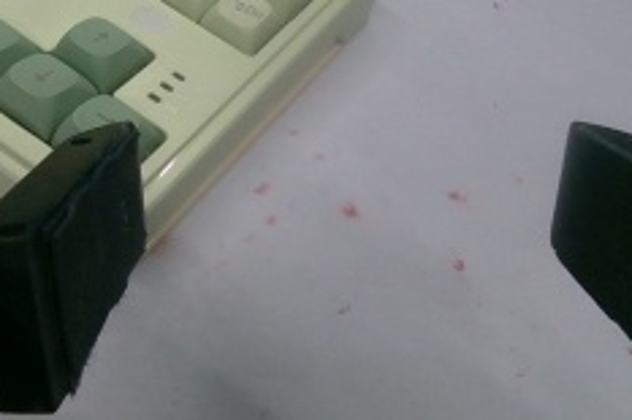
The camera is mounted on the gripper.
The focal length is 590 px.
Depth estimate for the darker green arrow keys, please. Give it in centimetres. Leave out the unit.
14.0
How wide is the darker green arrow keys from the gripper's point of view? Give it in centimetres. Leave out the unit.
1.7
